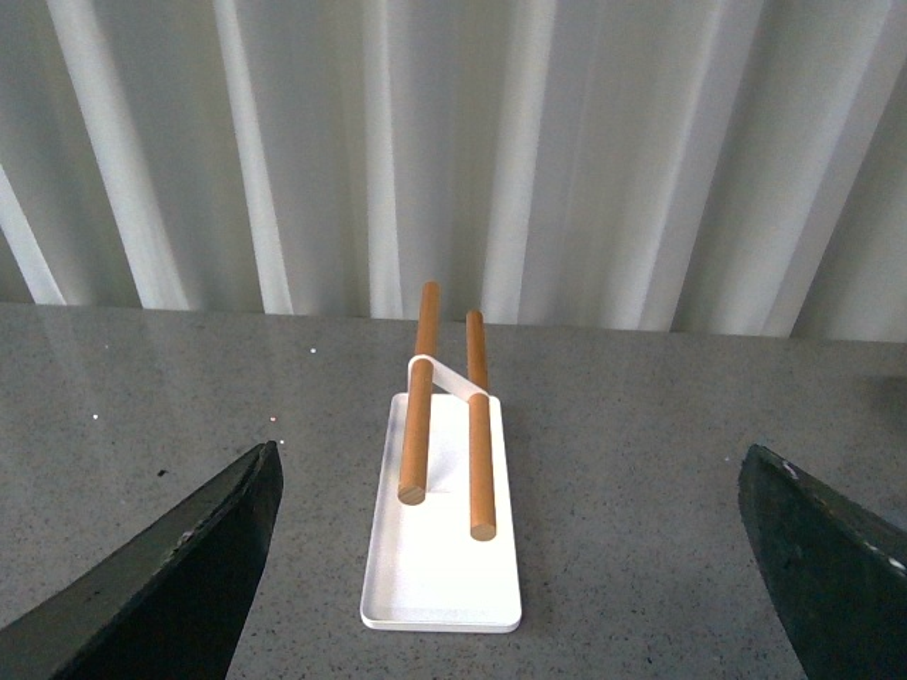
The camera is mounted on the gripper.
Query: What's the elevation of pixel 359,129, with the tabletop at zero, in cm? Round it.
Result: 23
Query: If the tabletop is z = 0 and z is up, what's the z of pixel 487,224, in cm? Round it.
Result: 13
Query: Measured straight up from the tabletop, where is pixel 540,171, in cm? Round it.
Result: 20
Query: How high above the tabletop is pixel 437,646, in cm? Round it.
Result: 0
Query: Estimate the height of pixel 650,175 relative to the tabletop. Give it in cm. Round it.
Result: 20
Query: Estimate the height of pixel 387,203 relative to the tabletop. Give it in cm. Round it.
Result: 16
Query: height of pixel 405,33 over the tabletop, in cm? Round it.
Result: 33
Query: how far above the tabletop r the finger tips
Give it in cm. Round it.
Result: 27
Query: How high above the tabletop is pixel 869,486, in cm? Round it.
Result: 0
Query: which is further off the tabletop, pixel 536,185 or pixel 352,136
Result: pixel 352,136
